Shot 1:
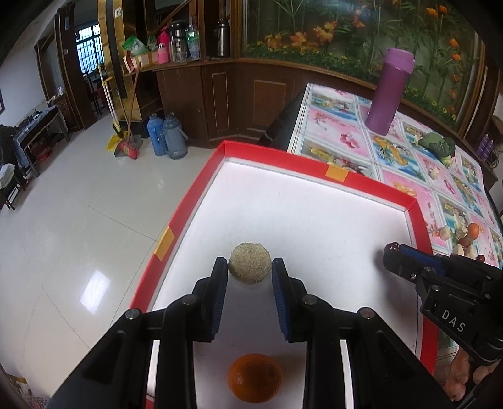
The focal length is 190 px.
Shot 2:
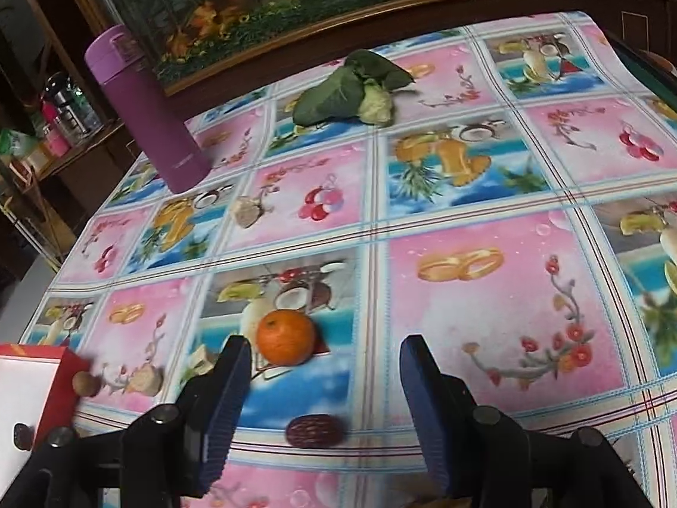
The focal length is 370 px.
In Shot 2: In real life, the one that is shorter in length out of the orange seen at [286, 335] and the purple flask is the orange.
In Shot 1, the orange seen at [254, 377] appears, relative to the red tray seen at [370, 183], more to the left.
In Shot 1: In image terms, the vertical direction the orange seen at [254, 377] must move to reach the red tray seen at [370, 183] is up.
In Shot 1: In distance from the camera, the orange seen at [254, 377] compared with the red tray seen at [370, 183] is closer.
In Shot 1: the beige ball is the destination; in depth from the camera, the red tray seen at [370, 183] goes closer
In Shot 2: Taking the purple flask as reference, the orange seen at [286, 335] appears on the right side in the photo.
